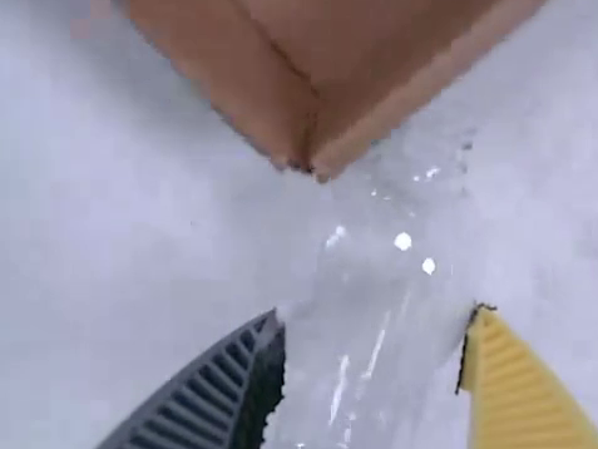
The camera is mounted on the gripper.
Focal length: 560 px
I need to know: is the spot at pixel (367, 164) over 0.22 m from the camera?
No.
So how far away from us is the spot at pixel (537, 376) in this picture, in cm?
10.1 cm.
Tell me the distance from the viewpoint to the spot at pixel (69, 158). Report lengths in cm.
14.1 cm.
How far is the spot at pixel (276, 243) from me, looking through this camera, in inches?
5.6 in.
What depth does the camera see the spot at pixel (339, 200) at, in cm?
13.7 cm.
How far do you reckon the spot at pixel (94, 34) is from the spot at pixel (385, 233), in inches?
3.2 in.
